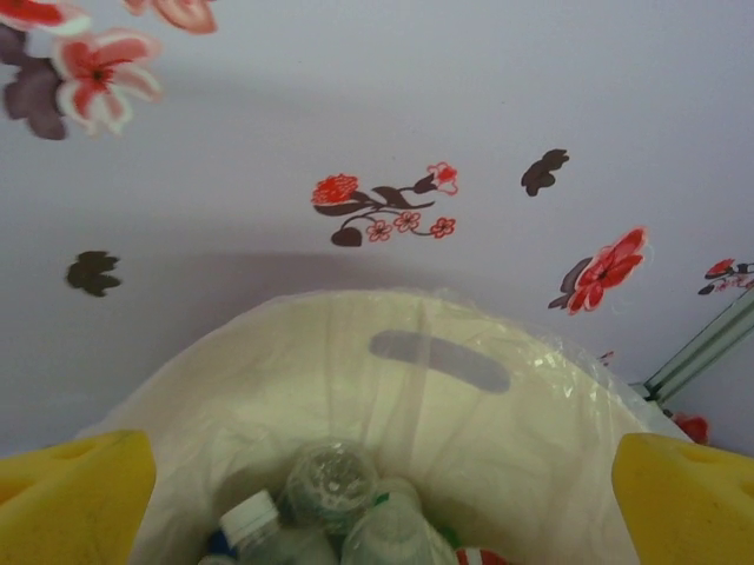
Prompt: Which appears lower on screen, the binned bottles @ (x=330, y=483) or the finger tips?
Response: the binned bottles @ (x=330, y=483)

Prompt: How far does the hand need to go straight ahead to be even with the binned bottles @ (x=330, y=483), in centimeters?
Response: 13.9 cm

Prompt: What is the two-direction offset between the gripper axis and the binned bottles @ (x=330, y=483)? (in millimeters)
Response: left by 36 mm and down by 202 mm

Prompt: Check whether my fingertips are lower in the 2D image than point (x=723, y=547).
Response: no

